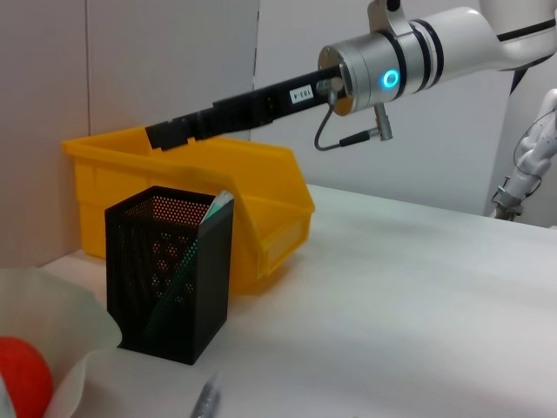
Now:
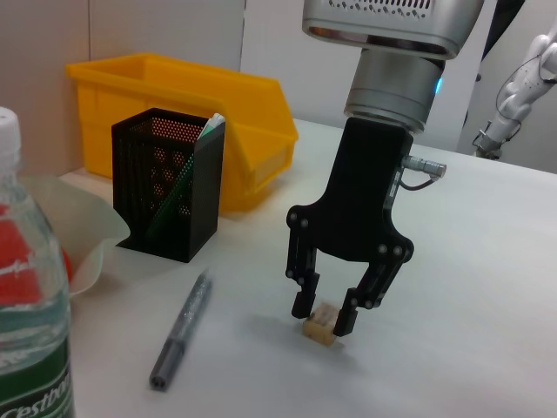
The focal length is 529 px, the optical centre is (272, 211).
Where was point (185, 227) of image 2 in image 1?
[189, 323]
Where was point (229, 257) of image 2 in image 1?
[241, 354]
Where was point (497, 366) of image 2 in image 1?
out of view
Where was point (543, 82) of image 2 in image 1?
out of view
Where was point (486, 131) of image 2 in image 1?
[504, 187]
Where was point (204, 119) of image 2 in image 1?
[211, 197]
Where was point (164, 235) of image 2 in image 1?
[164, 333]
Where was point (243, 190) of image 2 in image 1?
[255, 272]
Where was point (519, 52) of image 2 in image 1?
[531, 107]
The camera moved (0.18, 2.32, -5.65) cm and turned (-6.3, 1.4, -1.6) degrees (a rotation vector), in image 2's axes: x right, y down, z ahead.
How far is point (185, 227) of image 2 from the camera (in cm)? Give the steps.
Match in image 1: (189, 323)
Lens distortion: small
Without the rotation = (189, 323) rotated by (6.3, -1.4, 1.6) degrees = (175, 261)
Disparity in y = 261 - 227 = 34 px
Pixels from centre = 261 - 211 = 50 px
Depth = (focal length * move down - pixels from centre * move ahead) / disparity = (529 * 2.32 - 50 * (-5.65)) / 34 = (1227.28 - (-282.5)) / 34 = 1509.78 / 34 = 44.4 cm
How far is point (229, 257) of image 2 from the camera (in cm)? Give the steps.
Match in image 1: (241, 354)
Lens distortion: small
Without the rotation = (241, 354) rotated by (6.3, -1.4, 1.6) degrees = (226, 292)
Disparity in y = 292 - 257 = 35 px
Pixels from centre = 292 - 211 = 81 px
Depth = (focal length * move down - pixels from centre * move ahead) / disparity = (529 * 2.32 - 81 * (-5.65)) / 35 = (1227.28 - (-457.65)) / 35 = 1684.93 / 35 = 48.1 cm
